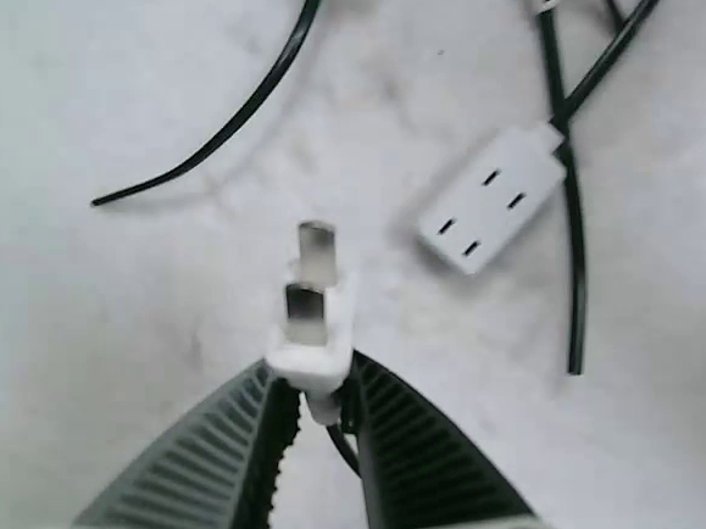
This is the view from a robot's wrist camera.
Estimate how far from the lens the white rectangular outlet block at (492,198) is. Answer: 18.8 cm.
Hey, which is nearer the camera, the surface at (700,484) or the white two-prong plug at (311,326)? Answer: The white two-prong plug at (311,326).
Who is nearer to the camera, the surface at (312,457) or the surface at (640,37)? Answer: The surface at (640,37).
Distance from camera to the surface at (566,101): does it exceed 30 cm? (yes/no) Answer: No.
